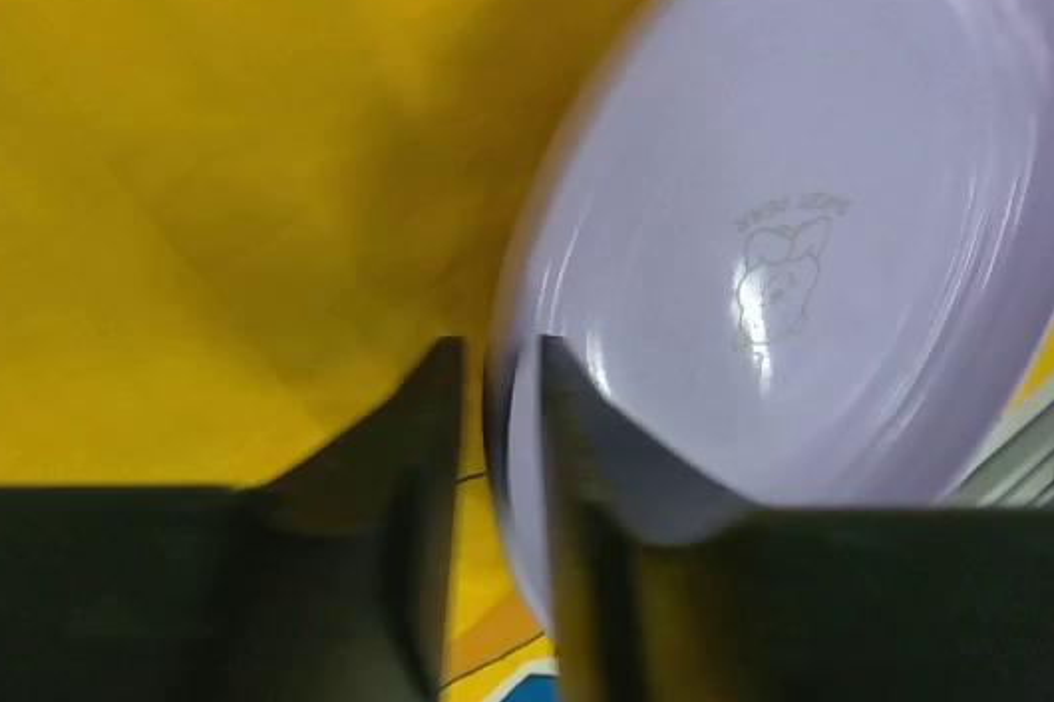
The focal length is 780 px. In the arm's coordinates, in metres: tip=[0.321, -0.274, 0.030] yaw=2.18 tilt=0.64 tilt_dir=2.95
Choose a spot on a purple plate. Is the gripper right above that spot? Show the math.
Purple plate: at (798, 241)
Spot straight below the gripper: (498, 357)
Offset right in the picture ≈ 0.083 m
Offset up in the picture ≈ 0.005 m
Picture right, in the arm's axes = (cos(yaw), sin(yaw)) = (cos(2.18), sin(2.18)) = (-0.572, 0.820)
Picture up, in the arm's axes = (-sin(yaw), cos(yaw)) = (-0.820, -0.572)
Move = offset right × picture right + offset up × picture up = 0.083 × (-0.572, 0.820) + 0.005 × (-0.820, -0.572) = (-0.052, 0.065) m
New position = tip + move = (0.321, -0.274) + (-0.052, 0.065) = (0.269, -0.209) m
Length of the move = √((-0.052)² + 0.065²) = 0.083 m
Lined up (within 0.02 m)? 0.083 ≥ 0.02, so no
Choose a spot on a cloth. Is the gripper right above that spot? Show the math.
Cloth: at (219, 58)
Spot straight below the gripper: (498, 357)
Offset right in the picture ≈ -0.041 m
Offset up in the picture ≈ 0.059 m
Picture right, in the arm's axes = (cos(yaw), sin(yaw)) = (cos(2.18), sin(2.18)) = (-0.572, 0.820)
Picture up, in the arm's axes = (-sin(yaw), cos(yaw)) = (-0.820, -0.572)
Move = offset right × picture right + offset up × picture up = -0.041 × (-0.572, 0.820) + 0.059 × (-0.820, -0.572) = (-0.025, -0.067) m
New position = tip + move = (0.321, -0.274) + (-0.025, -0.067) = (0.296, -0.341) m
Length of the move = √((-0.025)² + (-0.067)²) = 0.072 m
Lined up (within 0.02 m)? 0.072 ≥ 0.02, so no
